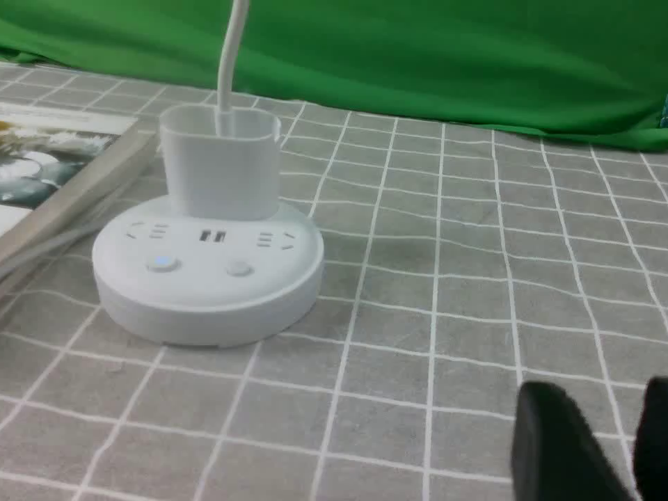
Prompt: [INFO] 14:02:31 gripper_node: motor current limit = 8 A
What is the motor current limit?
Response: 8 A

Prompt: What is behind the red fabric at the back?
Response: The fabric is green, not red, and what's behind it can't be seen.

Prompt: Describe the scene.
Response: A white round device with a cup-shaped holder and two buttons sits on a grey surface with a grid of white lines. A framed or printed picture is partly visible at the left, and green fabric hangs across the back. Dark gripper fingers show at the lower right.

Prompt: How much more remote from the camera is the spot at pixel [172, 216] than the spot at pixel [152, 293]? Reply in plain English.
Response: Looks like 0.062 metres.

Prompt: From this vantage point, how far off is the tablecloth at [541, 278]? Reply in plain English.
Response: Maybe 0.424 metres.

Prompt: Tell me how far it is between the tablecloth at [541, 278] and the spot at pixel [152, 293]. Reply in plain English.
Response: Around 0.252 metres, point to point.

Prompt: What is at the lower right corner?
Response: Those are the dark, blurry fingers of the gripper.

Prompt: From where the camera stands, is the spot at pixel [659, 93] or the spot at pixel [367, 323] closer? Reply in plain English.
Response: That's the spot at pixel [367, 323].

